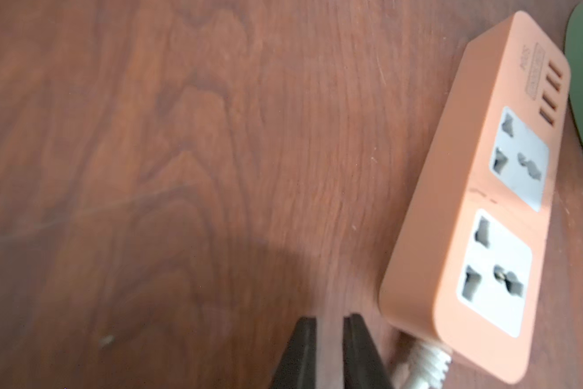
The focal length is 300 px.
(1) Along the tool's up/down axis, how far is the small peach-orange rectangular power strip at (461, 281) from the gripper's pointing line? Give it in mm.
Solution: 7 up
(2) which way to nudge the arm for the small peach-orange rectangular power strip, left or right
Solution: right
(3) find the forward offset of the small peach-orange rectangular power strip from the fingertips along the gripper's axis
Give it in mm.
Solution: 9
